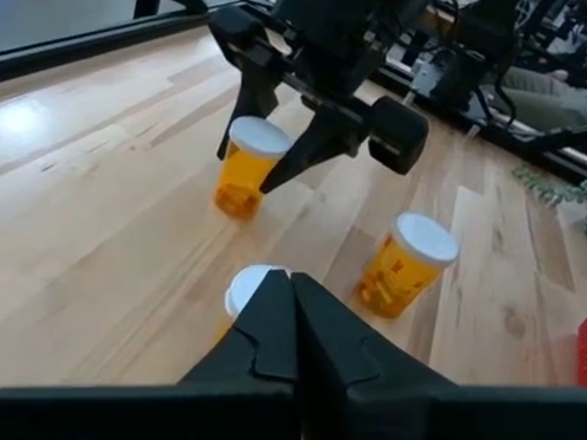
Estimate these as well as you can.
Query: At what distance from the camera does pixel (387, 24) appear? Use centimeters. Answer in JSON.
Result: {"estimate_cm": 31.7}
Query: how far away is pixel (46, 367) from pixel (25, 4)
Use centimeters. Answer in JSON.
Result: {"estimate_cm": 314.0}
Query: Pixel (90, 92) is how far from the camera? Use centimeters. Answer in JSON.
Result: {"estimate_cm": 40.5}
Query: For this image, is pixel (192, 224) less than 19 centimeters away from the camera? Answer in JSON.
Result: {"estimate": false}
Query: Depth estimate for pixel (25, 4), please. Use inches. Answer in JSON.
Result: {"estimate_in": 101.7}
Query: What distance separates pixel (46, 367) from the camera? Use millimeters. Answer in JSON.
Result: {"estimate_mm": 209}
